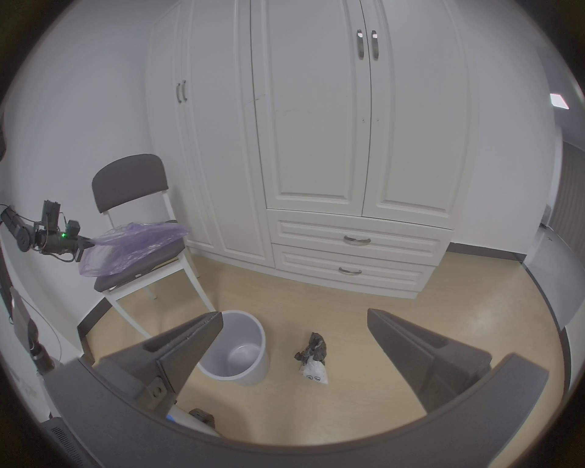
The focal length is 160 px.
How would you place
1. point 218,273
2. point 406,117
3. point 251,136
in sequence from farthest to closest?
1. point 218,273
2. point 251,136
3. point 406,117

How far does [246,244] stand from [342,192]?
582 mm

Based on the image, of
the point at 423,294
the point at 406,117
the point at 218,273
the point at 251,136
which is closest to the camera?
the point at 406,117

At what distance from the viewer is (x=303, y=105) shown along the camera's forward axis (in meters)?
0.431

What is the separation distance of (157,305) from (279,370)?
80.3 cm

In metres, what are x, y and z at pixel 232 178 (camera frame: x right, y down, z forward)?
(-0.271, -0.256, 0.664)

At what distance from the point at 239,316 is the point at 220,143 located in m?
0.692

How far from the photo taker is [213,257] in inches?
41.98

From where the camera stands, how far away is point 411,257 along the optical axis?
1.878 ft

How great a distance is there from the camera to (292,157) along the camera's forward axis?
0.541 metres

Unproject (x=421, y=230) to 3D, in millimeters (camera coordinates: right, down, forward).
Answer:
(499, -17, 506)

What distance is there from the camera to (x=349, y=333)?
607 millimetres

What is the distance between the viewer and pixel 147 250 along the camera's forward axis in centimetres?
41.9

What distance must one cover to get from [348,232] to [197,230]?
36.32 inches

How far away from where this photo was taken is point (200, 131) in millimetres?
583

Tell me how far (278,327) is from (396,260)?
602 mm

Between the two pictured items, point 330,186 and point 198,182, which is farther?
point 198,182

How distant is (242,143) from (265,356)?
2.522 ft

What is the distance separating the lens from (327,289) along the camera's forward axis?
0.832m

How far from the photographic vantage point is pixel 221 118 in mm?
528

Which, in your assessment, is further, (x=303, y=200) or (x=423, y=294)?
(x=423, y=294)

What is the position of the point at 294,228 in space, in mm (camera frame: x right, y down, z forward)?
(8, -27, 694)

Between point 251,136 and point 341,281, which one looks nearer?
point 251,136
